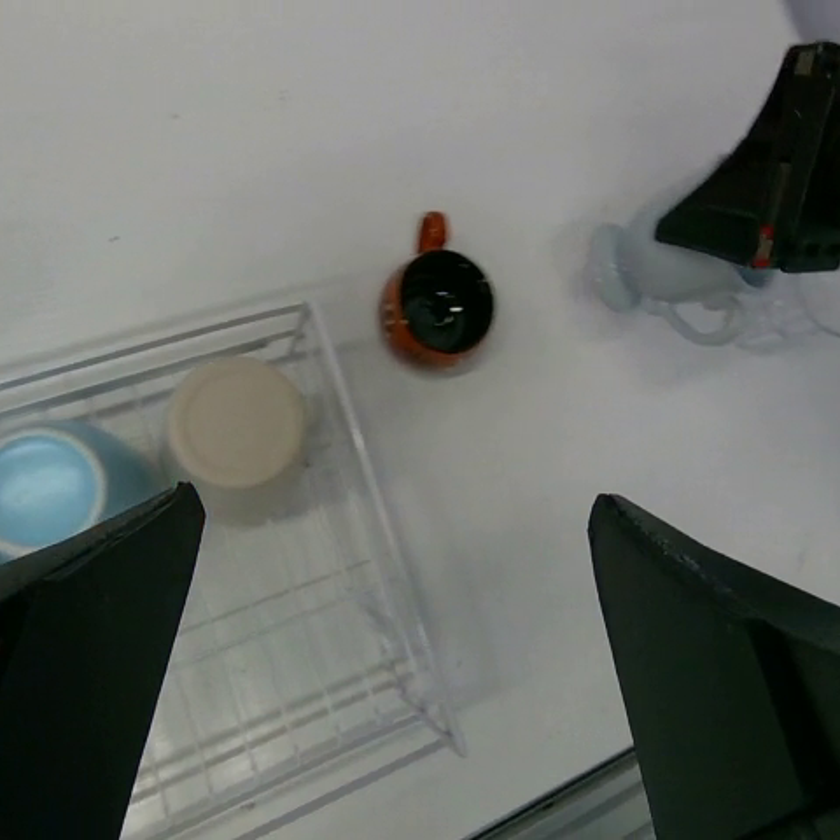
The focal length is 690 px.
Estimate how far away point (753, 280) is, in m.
0.404
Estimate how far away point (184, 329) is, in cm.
47.3
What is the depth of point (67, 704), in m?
0.096
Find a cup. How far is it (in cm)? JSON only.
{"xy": [436, 301], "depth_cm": 50.5}
